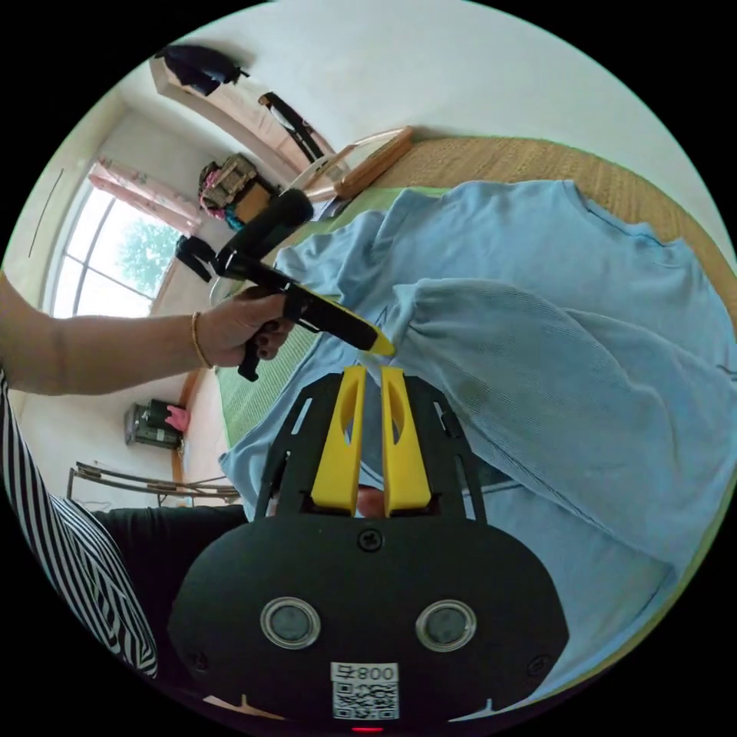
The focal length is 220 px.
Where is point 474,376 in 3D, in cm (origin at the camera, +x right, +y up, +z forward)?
(8.6, 0.0, 17.1)

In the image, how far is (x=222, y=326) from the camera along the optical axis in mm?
161

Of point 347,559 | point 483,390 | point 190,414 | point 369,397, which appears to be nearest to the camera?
point 347,559

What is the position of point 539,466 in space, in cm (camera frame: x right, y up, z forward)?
(12.4, -6.7, 12.3)

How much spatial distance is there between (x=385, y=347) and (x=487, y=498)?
15.7 centimetres

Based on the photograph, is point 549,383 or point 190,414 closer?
point 549,383

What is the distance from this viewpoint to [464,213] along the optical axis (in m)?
0.223

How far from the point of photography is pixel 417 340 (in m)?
0.204

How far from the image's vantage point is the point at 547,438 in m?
0.126

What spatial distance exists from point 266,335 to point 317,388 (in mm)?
127

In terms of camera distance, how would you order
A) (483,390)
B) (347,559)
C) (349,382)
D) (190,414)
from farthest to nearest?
(190,414) > (483,390) > (349,382) > (347,559)

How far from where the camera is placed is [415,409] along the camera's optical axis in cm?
9.0

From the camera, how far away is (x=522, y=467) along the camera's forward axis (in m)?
0.131

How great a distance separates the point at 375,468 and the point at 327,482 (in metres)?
0.146

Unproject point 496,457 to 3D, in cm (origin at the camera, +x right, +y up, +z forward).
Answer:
(9.5, -6.2, 14.4)

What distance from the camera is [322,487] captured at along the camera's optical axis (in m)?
0.062

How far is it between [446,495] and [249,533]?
0.059m

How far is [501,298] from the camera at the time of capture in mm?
160

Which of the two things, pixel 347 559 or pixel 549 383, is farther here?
pixel 549 383

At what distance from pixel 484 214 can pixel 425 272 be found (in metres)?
0.117

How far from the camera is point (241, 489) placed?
255 mm

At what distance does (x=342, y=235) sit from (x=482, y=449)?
16.44 inches

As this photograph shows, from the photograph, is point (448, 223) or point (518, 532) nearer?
point (518, 532)
